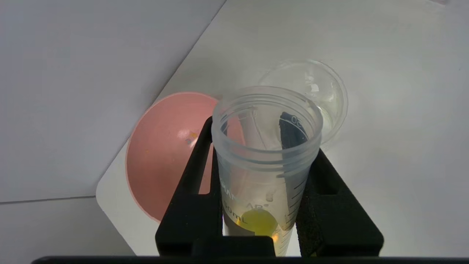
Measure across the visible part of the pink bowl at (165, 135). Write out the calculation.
Real span ≈ 13.9 cm
Edge pixels: (135, 200), (187, 92)
Apparent span = sqrt((187 - 135)^2 + (200 - 92)^2) = 120 px
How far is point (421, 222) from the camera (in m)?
0.242
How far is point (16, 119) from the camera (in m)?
0.246
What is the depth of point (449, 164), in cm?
24.3
